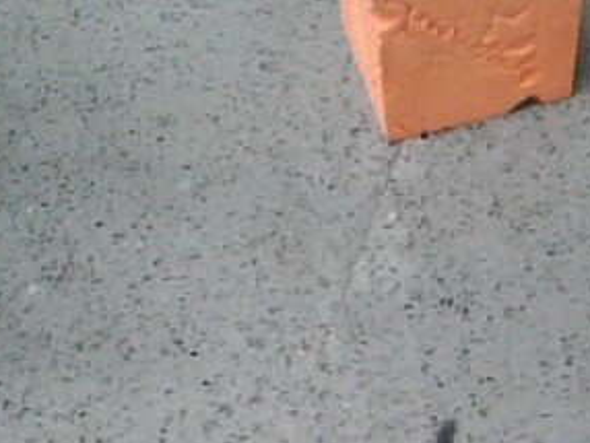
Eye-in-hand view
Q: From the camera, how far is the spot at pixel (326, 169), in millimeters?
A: It's 317 millimeters away.
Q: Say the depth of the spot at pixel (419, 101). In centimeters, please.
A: It's roughly 31.0 centimeters from the lens.
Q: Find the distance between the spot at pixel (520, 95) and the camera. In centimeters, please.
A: Approximately 31.7 centimeters.
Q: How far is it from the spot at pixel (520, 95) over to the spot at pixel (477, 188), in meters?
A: approx 0.036 meters
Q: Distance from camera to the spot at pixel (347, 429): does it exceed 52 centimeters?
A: no
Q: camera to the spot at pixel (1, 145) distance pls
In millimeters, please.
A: Somewhere near 345 millimeters.
